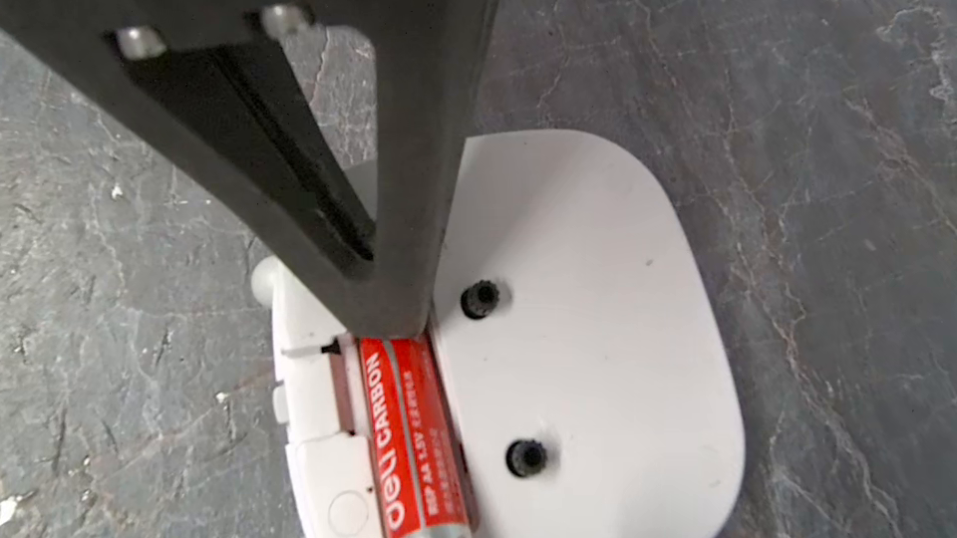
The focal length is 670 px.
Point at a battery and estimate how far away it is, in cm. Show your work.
Pixel: (418, 459)
Edge pixels: (374, 475), (459, 458)
Apparent size = sqrt((459 - 374)^2 + (475 - 458)^2) = 87 px
True size: about 1.7 cm
Distance = focal length * true size / apparent size = 670 * 1.7 / 87 = 13.1 cm
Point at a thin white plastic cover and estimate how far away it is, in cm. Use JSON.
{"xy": [597, 373], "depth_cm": 14.5}
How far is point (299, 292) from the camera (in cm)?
14.3
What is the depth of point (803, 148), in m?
0.209
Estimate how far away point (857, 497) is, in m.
0.174
